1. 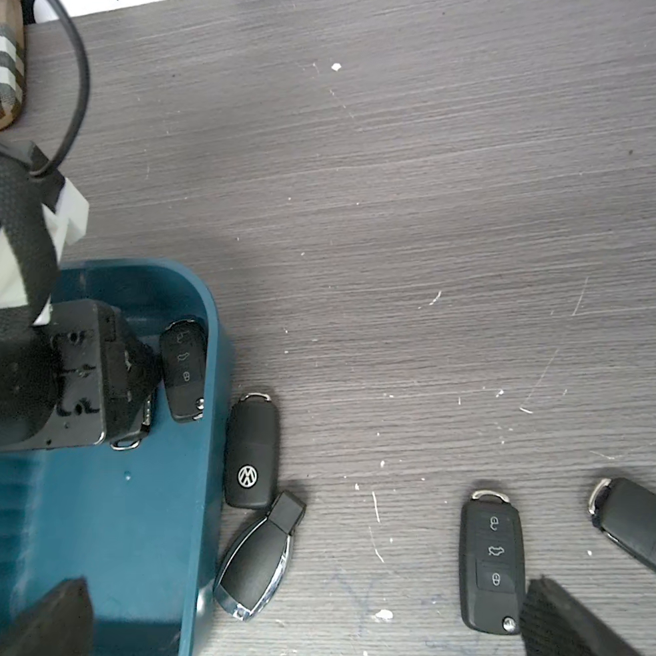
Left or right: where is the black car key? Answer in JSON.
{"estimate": "right"}

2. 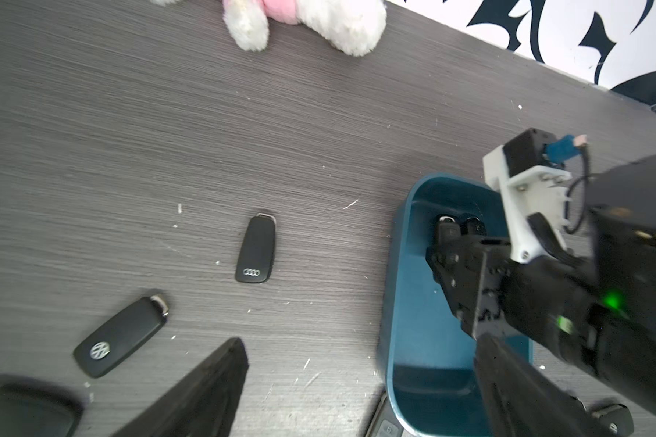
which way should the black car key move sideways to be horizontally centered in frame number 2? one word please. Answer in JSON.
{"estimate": "right"}

